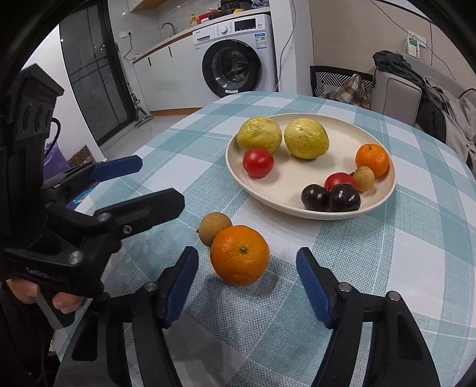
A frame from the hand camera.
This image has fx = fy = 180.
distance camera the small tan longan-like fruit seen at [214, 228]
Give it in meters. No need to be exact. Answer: ~0.13 meters.
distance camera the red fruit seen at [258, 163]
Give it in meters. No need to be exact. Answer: ~0.18 meters.
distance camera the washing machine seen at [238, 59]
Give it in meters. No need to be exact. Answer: ~1.02 meters.
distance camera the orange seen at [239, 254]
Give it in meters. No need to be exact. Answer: ~0.11 meters.
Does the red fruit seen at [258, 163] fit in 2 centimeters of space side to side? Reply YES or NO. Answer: NO.
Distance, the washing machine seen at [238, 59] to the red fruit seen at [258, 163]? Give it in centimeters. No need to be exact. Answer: ~133 centimeters.
